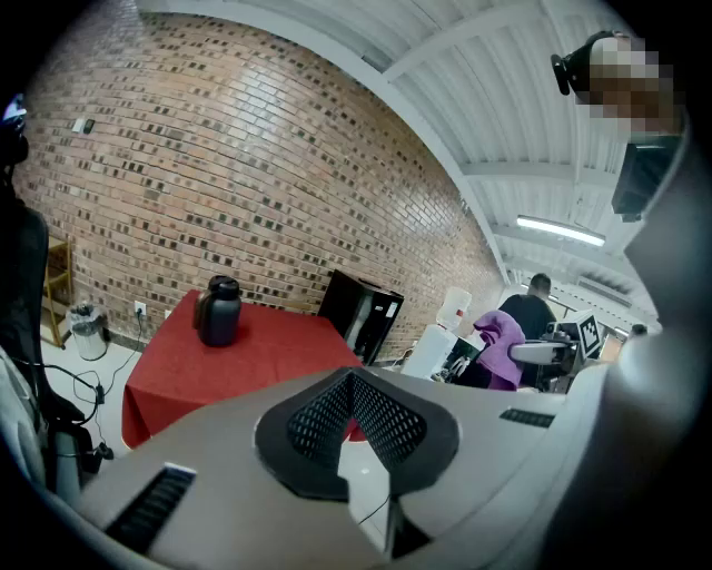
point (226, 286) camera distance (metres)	0.43
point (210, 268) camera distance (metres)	0.84
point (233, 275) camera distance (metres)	0.92
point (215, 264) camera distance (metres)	0.85
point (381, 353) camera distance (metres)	1.94
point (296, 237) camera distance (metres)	1.05
